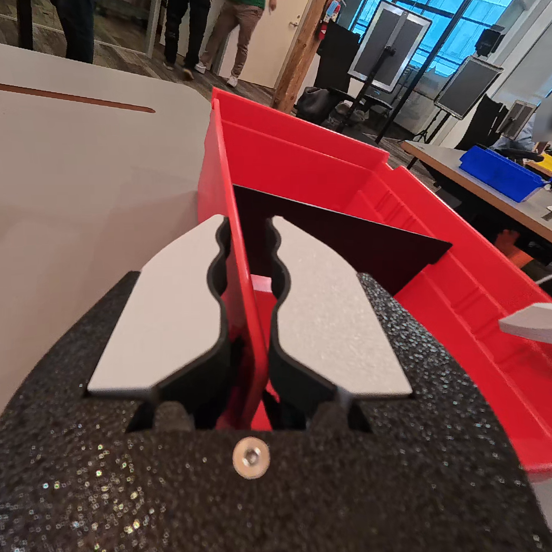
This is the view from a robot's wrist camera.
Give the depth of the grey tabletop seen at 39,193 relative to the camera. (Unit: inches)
The camera is 8.9in from the grey tabletop seen at 39,193.
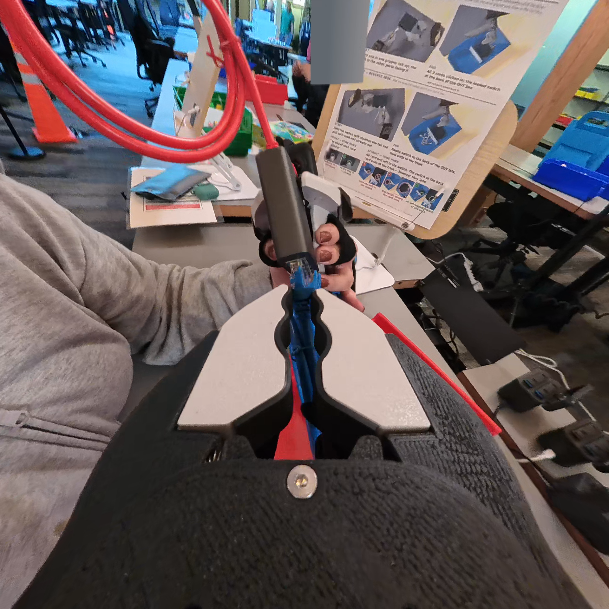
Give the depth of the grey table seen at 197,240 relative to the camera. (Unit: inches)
The camera is 24.5in from the grey table seen at 197,240.
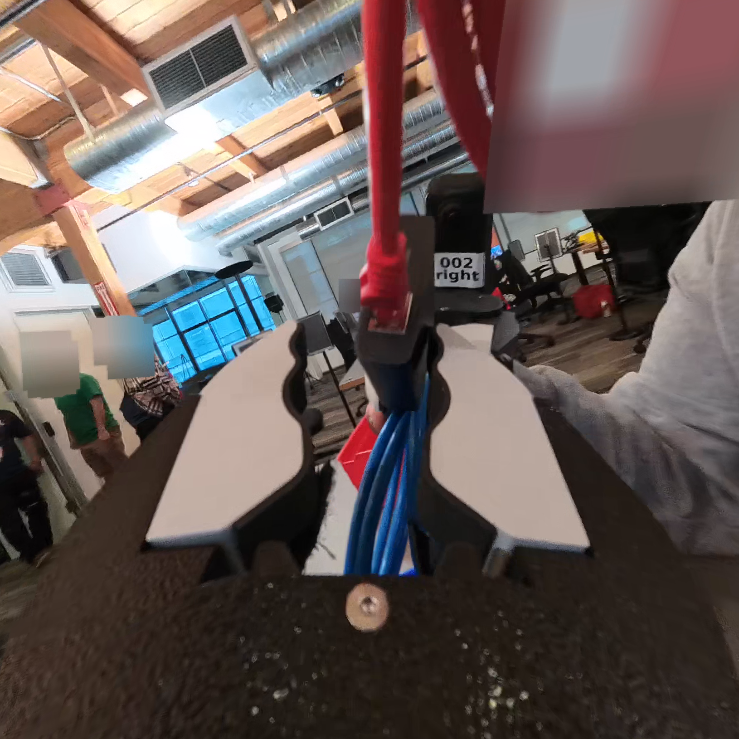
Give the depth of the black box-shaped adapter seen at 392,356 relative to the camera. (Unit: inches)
The camera is 4.2in from the black box-shaped adapter seen at 392,356.
